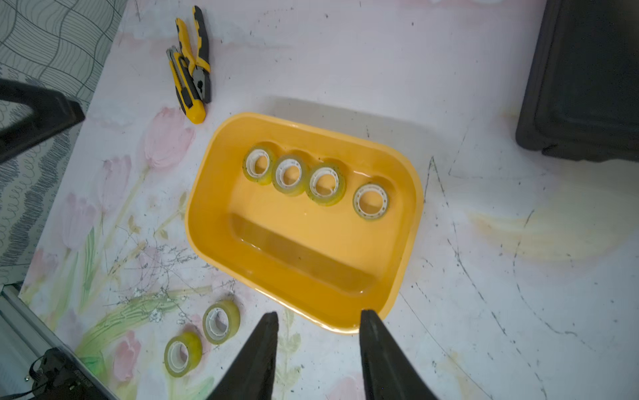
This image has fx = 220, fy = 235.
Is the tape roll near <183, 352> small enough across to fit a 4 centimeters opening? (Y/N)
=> N
